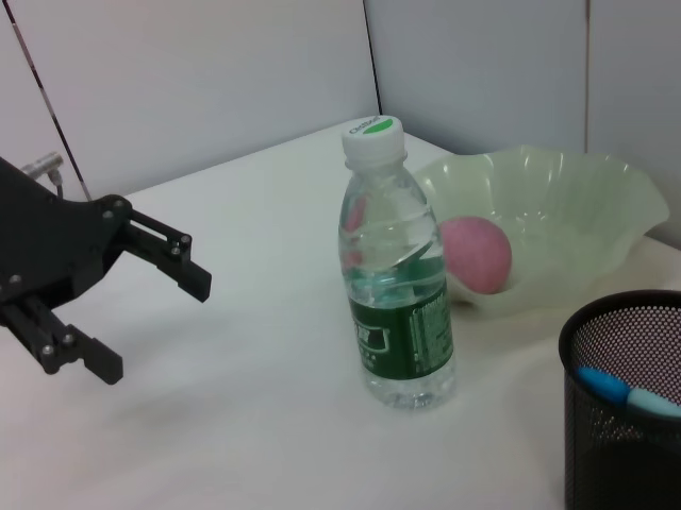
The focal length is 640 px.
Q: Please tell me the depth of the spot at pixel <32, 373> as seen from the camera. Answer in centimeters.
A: Maybe 50.5 cm.
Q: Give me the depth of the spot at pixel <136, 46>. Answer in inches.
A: Depth: 28.8 in.
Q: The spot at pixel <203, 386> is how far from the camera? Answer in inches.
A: It's about 18.0 in away.
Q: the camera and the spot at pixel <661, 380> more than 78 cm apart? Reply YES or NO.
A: NO
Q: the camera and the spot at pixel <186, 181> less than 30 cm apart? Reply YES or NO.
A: NO
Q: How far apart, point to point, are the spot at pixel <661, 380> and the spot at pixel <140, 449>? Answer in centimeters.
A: I'd say 30.7 cm.
